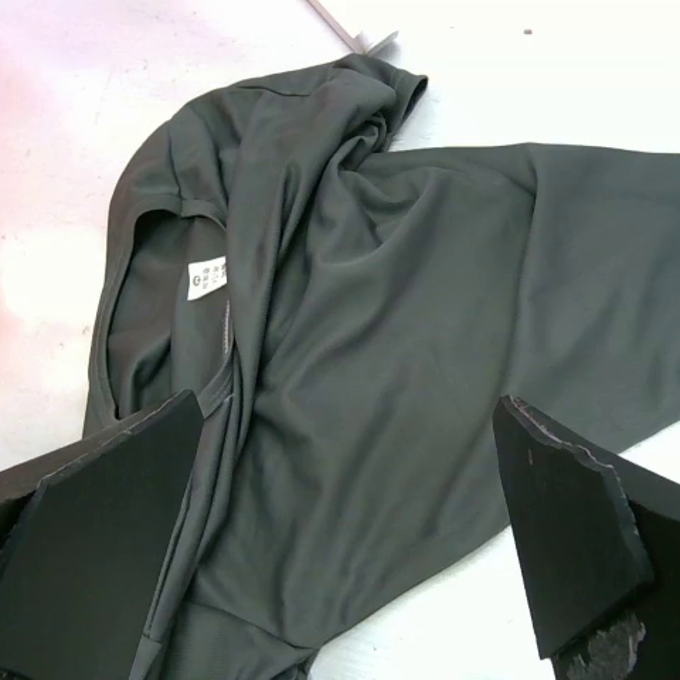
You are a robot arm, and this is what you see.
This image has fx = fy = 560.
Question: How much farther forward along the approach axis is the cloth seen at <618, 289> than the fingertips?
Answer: The fingertips would draw even with the cloth seen at <618, 289> after a forward move of 142 mm.

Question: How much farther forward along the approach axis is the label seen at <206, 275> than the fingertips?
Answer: The fingertips would draw even with the label seen at <206, 275> after a forward move of 185 mm.

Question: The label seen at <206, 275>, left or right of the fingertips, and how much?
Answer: To line the gripper up with the label seen at <206, 275>, it needs to move 102 mm to the left.

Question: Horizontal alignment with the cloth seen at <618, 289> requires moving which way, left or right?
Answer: In this image, the cloth seen at <618, 289> sits on the gripper's right.

